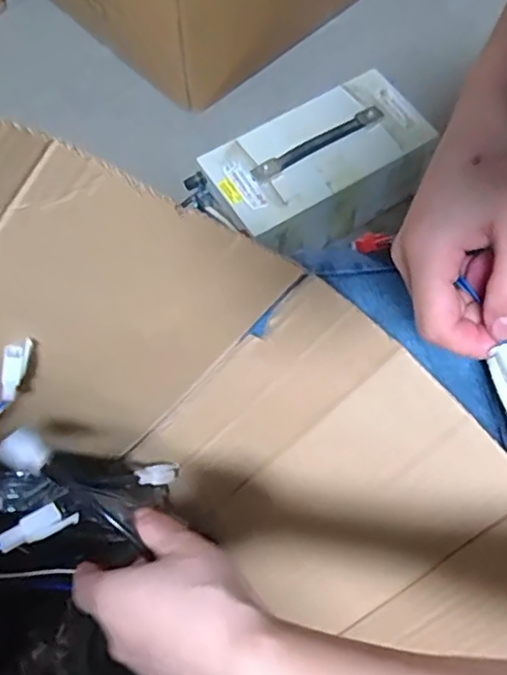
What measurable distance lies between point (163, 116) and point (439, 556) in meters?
0.922

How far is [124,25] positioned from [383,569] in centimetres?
88.0

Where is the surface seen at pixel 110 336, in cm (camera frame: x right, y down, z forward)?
(-8.3, -0.1, 35.6)

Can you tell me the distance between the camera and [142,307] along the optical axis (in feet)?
1.139

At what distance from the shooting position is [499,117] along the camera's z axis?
0.821 feet

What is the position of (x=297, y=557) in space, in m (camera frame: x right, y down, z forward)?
(0.033, 0.162, 0.448)

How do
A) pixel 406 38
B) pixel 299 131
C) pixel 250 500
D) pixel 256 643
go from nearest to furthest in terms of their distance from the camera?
pixel 256 643, pixel 250 500, pixel 299 131, pixel 406 38

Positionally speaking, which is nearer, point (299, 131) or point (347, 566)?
point (347, 566)

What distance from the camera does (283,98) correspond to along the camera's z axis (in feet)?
3.740

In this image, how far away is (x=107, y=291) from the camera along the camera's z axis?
33.3 centimetres

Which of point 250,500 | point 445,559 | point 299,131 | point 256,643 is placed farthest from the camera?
point 299,131

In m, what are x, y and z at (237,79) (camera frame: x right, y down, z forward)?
(-0.027, -0.432, 1.014)

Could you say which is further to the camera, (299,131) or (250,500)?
(299,131)

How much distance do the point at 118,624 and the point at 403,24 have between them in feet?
4.008

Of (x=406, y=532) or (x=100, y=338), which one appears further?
(x=406, y=532)

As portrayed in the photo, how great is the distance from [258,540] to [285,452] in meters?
0.077

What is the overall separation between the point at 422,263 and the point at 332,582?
0.281 meters

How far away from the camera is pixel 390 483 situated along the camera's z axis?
0.419 metres

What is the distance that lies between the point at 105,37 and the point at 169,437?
0.838m

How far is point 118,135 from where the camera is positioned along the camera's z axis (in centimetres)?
109.3

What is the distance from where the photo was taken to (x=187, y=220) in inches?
12.41

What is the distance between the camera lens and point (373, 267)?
1.395ft

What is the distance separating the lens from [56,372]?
14.14 inches
